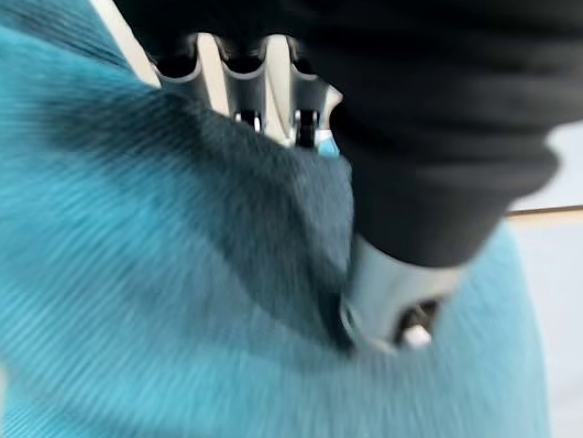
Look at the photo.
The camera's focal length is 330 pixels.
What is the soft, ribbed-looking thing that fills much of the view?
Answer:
Some kind of blue fabric
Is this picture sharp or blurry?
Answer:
Blurry, especially from motion
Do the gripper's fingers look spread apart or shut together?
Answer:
Hard to tell from this view
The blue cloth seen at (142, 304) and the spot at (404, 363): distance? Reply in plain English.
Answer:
Best guess: 83 mm.
